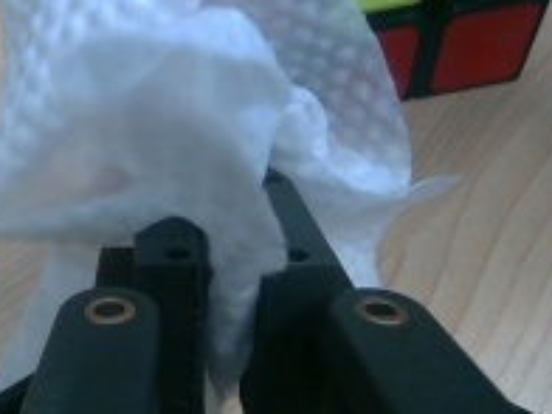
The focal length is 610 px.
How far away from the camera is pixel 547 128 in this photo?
0.214 metres

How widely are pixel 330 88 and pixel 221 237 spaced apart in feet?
0.110

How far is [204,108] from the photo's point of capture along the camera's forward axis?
78 mm

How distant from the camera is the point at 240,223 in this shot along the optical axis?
82mm

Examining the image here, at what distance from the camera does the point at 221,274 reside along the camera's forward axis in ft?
0.273

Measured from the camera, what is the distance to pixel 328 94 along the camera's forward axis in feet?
0.333

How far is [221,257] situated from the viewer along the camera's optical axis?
0.272 feet

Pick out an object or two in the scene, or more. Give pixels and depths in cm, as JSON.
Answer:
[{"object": "crumpled white wipe", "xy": [176, 111], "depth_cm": 7.7}]

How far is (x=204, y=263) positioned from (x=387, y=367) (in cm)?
2.7

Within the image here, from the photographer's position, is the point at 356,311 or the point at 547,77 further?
the point at 547,77

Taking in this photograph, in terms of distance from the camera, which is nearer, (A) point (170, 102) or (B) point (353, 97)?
(A) point (170, 102)

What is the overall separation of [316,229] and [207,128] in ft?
0.068

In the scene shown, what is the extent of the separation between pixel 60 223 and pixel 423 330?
0.052m

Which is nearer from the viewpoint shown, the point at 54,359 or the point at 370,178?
the point at 54,359

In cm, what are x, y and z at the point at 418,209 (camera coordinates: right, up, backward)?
(3.9, -0.1, -18.4)

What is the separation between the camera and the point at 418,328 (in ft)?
0.237

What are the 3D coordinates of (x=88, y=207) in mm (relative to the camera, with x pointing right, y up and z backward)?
(-28, 0, -87)

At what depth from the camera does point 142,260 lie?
7.6cm
